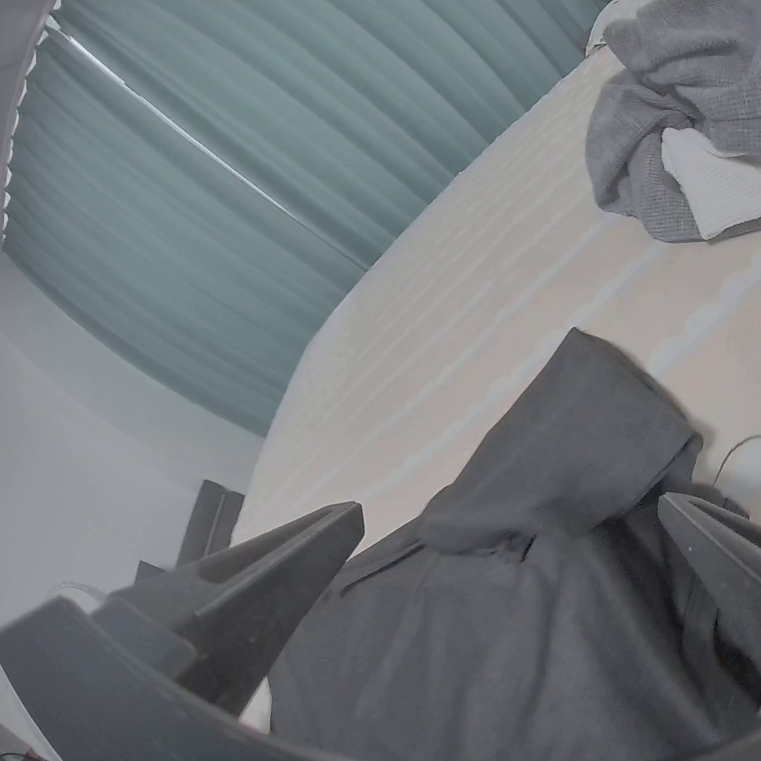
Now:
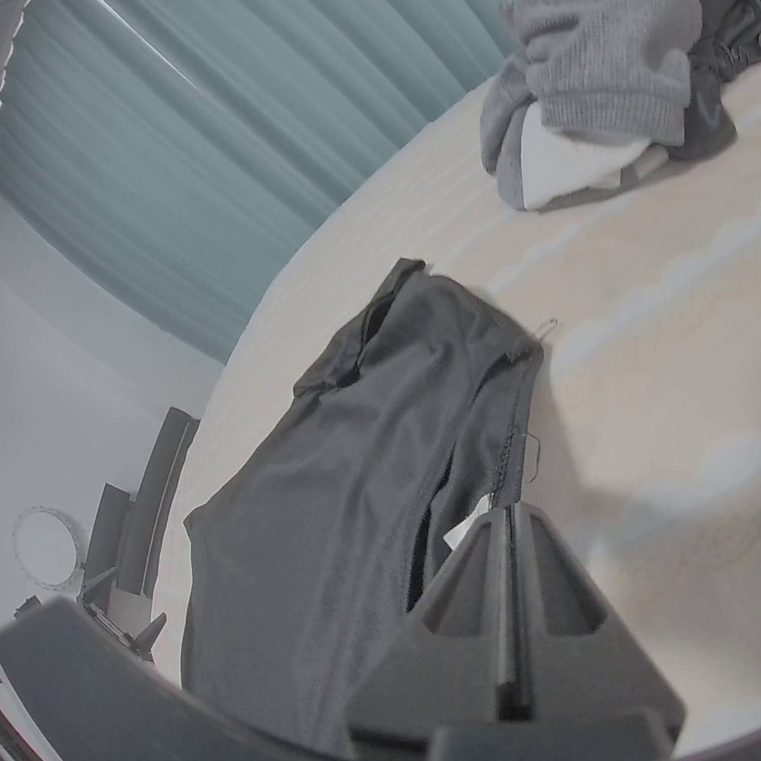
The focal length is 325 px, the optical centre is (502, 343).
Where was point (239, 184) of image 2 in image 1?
[265, 251]
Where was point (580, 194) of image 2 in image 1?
[760, 220]
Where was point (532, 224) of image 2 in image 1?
[706, 254]
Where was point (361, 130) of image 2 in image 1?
[386, 188]
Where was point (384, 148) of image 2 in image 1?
[411, 205]
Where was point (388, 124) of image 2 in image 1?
[413, 180]
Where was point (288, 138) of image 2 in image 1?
[313, 202]
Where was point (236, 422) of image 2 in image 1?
[303, 507]
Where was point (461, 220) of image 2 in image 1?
[592, 259]
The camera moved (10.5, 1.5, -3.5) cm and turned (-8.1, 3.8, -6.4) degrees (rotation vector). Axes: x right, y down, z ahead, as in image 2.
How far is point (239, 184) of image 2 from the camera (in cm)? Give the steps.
In image 1: (265, 251)
Lens distortion: too large to triangulate
Estimated depth ~ 115.0 cm
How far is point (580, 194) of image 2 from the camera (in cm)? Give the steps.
In image 1: (760, 220)
Lens distortion: too large to triangulate
Estimated depth ~ 19.2 cm
